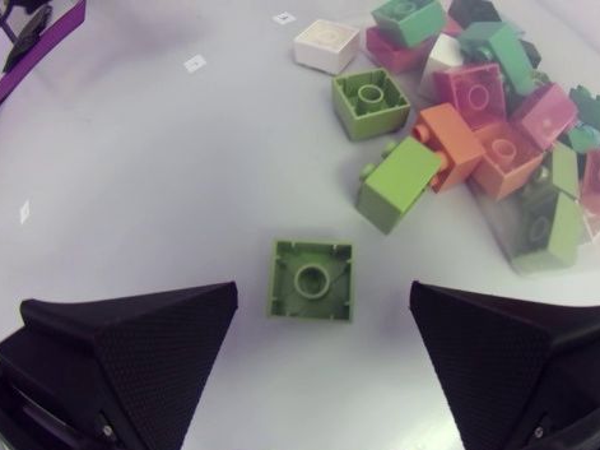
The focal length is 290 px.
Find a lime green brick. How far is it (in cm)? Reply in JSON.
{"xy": [396, 180], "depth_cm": 11.1}
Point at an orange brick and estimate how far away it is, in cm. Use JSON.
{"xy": [442, 131], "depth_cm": 12.0}
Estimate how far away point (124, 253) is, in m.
0.13
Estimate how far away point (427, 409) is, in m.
0.10
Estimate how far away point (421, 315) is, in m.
0.10
